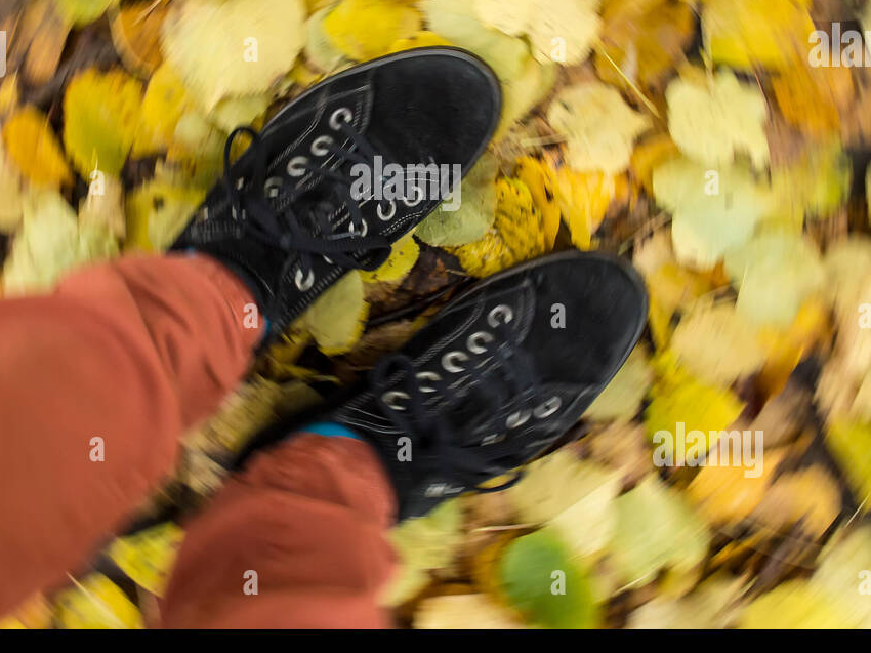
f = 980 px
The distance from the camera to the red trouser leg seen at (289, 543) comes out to 52.6 cm.
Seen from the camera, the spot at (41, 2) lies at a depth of 60.5 cm.
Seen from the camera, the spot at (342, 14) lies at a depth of 63.7 cm.
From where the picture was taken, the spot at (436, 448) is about 64.1 cm away.
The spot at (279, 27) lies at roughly 63.0 cm from the camera.
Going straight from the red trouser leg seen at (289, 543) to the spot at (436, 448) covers 14.4 cm.
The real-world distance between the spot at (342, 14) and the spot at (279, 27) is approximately 4.2 cm.
